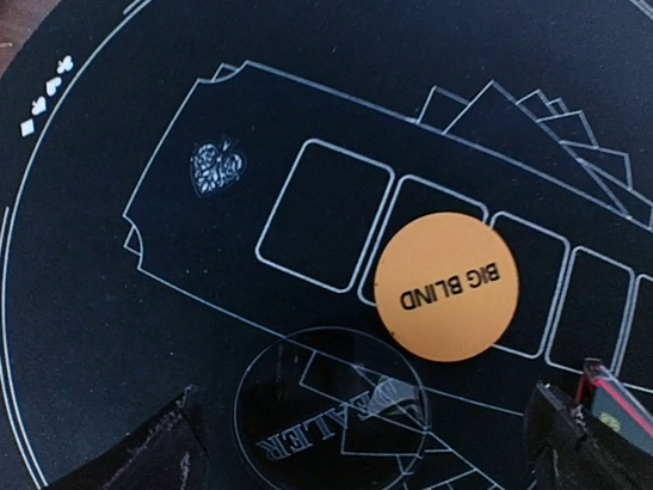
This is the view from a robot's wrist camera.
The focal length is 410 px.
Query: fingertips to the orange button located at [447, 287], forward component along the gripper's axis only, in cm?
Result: I'd say 4.3 centimeters.
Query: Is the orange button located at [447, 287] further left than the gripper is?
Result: no
